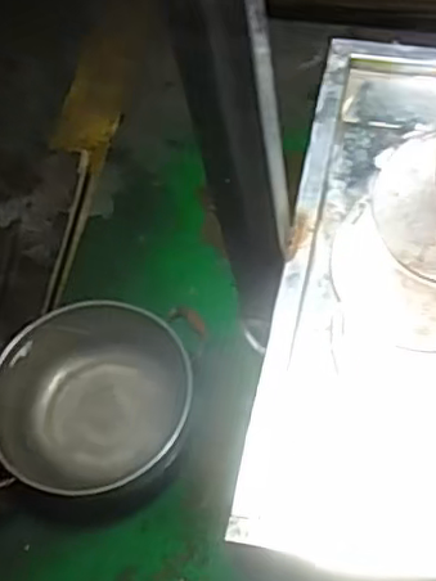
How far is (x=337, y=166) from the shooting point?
789mm

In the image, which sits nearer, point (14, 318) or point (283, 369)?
point (283, 369)

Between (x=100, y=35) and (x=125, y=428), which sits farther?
(x=100, y=35)

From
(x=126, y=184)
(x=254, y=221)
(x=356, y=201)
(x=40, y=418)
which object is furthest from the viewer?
(x=126, y=184)

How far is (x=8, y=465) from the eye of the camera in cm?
120.5

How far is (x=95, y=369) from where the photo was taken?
1377 millimetres

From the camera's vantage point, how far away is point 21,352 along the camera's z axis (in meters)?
1.290

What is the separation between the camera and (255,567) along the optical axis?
1242 millimetres

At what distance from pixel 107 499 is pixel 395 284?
80.1 centimetres

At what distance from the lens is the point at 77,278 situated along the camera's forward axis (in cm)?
162.7

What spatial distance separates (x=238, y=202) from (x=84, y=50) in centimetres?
119.9

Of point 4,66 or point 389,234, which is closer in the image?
point 389,234

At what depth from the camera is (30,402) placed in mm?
1301

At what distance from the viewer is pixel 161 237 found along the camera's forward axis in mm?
1572

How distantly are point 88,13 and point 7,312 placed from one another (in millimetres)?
680

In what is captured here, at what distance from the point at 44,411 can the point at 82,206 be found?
1.663 ft

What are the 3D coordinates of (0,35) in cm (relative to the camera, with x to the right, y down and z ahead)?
(-43.3, -50.9, 170.0)

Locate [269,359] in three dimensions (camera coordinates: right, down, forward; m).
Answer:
(0.046, 0.061, 0.684)

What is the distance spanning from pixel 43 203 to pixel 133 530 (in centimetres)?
64.6

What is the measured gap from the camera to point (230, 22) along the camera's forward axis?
0.510 m

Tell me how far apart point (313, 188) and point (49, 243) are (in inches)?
33.93

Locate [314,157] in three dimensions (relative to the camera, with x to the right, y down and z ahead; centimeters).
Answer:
(9.7, -13.1, 78.4)

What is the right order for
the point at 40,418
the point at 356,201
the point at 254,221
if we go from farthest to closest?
the point at 40,418, the point at 356,201, the point at 254,221
